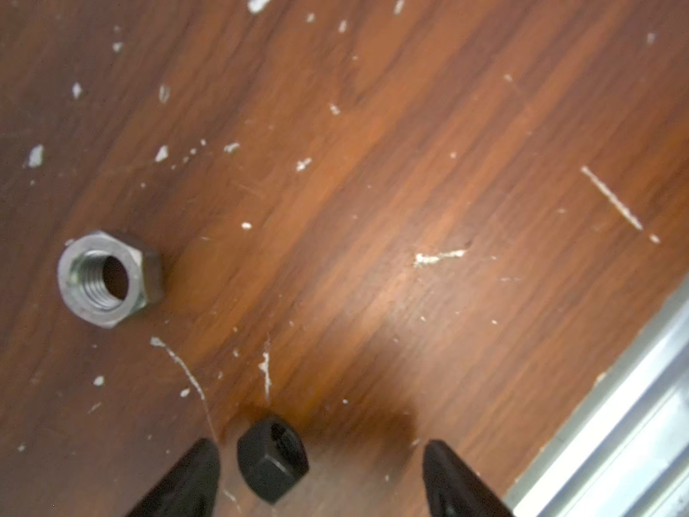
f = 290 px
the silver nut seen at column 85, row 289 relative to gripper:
Left by 6.6 centimeters / up by 4.9 centimeters / forward by 1.1 centimeters.
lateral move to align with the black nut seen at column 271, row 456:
Left by 1.3 centimeters.
